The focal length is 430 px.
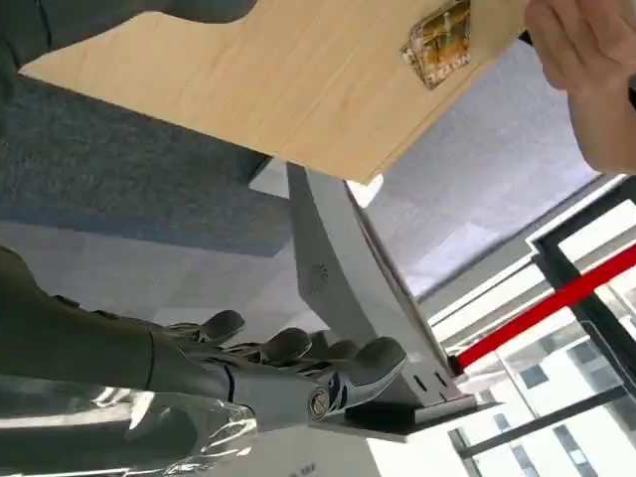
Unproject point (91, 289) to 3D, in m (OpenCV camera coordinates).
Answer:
(-0.935, 0.212, 1.709)

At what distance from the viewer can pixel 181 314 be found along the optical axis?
7.129 feet

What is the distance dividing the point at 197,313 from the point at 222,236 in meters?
0.615

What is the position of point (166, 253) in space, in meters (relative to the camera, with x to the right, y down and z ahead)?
(-0.634, 0.064, 1.755)

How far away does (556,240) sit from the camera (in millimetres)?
3210

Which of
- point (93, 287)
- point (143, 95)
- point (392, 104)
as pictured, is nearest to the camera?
point (143, 95)

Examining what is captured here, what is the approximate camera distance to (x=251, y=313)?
2496mm

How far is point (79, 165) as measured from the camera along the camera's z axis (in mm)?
1255

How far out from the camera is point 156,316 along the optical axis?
6.817ft

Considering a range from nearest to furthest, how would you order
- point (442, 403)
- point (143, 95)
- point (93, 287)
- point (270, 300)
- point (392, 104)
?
1. point (143, 95)
2. point (392, 104)
3. point (442, 403)
4. point (93, 287)
5. point (270, 300)

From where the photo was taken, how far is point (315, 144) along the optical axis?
0.529m

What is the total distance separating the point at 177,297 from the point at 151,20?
1836mm

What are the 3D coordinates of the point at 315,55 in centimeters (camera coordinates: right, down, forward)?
(-0.3, -18.2, 42.7)

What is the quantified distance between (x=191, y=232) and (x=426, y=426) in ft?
3.733

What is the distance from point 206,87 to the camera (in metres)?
0.404

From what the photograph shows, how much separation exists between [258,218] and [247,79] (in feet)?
4.716

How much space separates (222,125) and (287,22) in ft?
0.398

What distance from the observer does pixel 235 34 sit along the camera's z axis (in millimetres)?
374

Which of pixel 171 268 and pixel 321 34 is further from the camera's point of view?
pixel 171 268

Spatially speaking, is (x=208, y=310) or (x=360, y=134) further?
(x=208, y=310)

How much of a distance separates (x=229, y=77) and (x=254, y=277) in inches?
72.53

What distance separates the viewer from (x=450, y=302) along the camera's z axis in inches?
136.29

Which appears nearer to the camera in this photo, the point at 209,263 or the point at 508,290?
the point at 209,263
